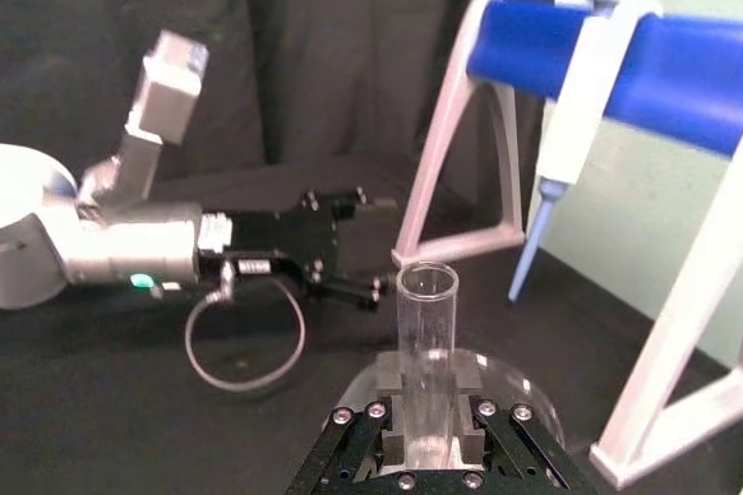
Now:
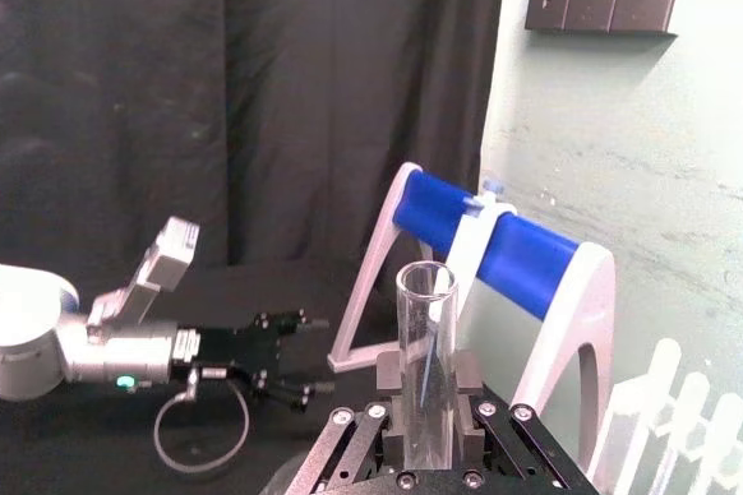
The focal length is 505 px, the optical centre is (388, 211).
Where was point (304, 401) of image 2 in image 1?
[375, 297]
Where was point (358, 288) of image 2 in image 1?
[424, 165]
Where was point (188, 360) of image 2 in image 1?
[219, 251]
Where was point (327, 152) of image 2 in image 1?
[369, 22]
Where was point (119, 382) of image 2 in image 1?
[134, 281]
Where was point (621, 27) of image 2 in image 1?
out of view
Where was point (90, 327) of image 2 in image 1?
[80, 207]
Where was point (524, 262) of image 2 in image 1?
[687, 77]
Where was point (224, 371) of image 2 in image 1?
[266, 264]
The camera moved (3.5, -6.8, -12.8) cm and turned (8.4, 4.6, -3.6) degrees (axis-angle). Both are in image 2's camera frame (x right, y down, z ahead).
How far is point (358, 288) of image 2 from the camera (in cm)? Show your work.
In image 1: (424, 165)
Lens distortion: small
Without the rotation = (424, 165) rotated by (-8.4, -4.6, 3.6) degrees = (384, 240)
Parallax in y = 240 - 288 = -48 px
Pixels from centre = 240 - 211 = 29 px
Depth = (focal length * move down - pixels from centre * move ahead) / parallax = (505 * (-6.8) - 29 * (-12.8)) / (-48) = (-3434 - (-371.2)) / (-48) = -3062.8 / (-48) = 63.8 cm
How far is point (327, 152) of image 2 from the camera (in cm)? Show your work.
In image 1: (369, 22)
Lens distortion: small
Without the rotation = (369, 22) rotated by (-8.4, -4.6, 3.6) degrees = (339, 100)
Parallax in y = 100 - 152 = -52 px
Pixels from centre = 100 - 211 = -111 px
Depth = (focal length * move down - pixels from centre * move ahead) / parallax = (505 * (-6.8) - (-111) * (-12.8)) / (-52) = (-3434 - 1420.8) / (-52) = -4854.8 / (-52) = 93.4 cm
